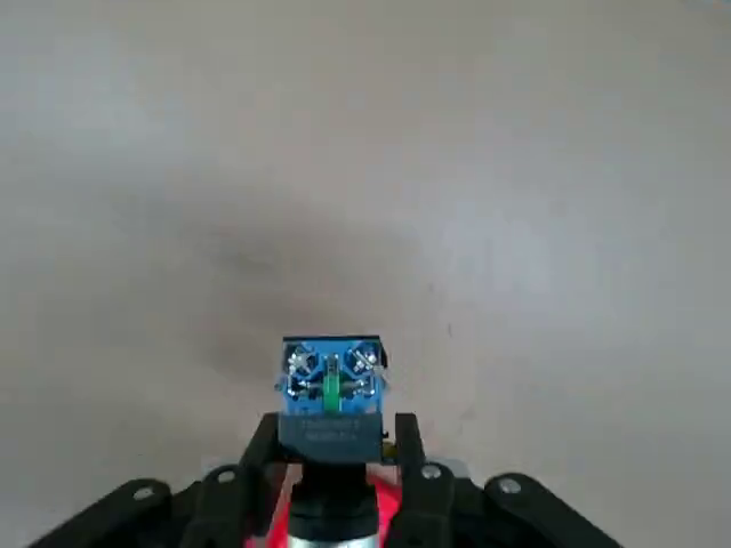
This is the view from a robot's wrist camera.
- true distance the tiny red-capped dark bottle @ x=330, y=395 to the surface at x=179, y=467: 10.6 inches
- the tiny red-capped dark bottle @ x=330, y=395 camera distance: 5.1 inches
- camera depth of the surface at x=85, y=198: 12.4 inches
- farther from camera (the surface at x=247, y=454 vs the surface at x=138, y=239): the surface at x=138, y=239
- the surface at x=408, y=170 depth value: 12.0 inches
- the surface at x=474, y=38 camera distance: 11.5 inches
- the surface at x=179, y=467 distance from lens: 13.2 inches
